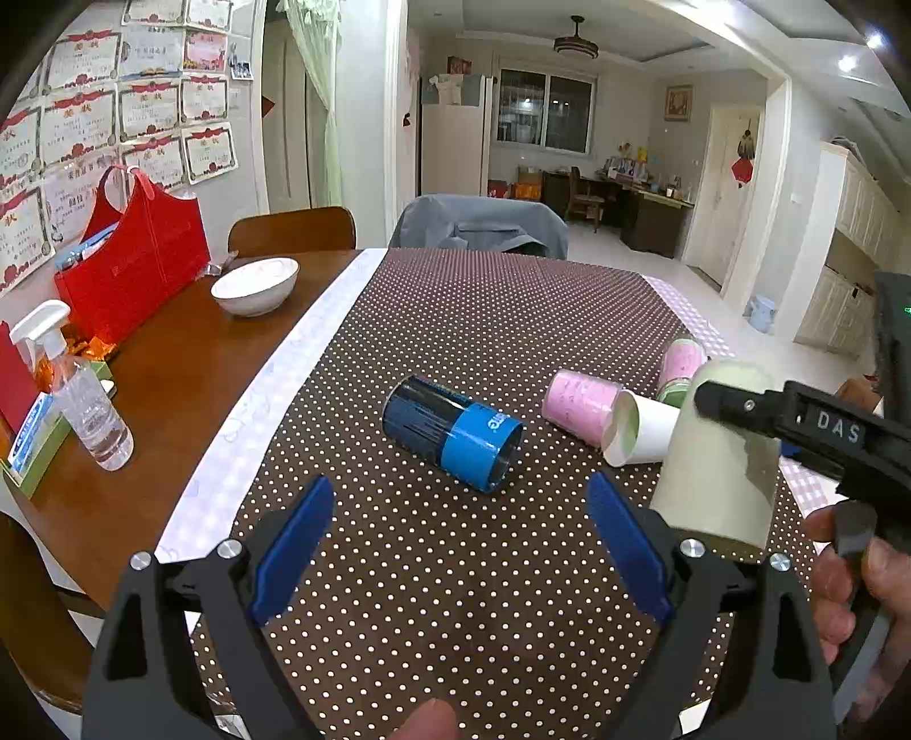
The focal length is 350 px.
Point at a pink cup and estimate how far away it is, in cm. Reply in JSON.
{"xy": [577, 404], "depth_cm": 31.5}
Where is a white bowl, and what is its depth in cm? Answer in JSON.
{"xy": [245, 299], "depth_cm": 47.6}
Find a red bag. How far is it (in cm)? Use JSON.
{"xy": [169, 247], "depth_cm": 56.3}
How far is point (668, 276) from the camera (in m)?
2.86
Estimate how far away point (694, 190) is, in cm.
286.5
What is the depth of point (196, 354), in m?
0.43
